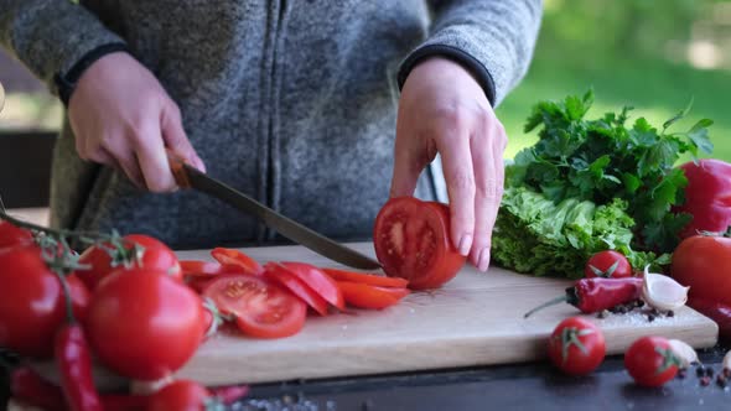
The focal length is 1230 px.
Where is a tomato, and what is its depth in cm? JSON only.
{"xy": [144, 323], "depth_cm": 78.5}
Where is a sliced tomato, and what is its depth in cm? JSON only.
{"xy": [258, 305], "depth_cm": 91.5}
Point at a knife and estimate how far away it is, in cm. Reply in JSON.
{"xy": [267, 216], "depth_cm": 103.8}
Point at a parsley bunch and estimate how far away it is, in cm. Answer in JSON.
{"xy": [612, 165], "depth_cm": 108.1}
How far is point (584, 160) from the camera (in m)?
1.081
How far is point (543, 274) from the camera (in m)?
1.057
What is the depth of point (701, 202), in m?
1.074
